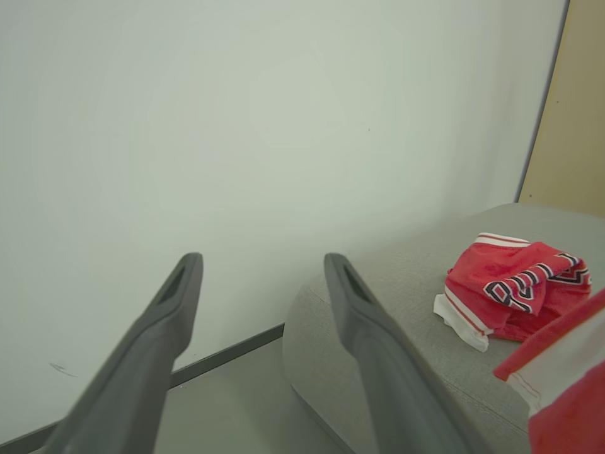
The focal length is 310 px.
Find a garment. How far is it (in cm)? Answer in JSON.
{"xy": [517, 282], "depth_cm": 36.9}
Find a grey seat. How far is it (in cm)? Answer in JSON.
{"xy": [403, 272], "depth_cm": 60.8}
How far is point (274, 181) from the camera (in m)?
0.791
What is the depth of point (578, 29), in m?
1.266
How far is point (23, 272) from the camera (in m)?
0.555
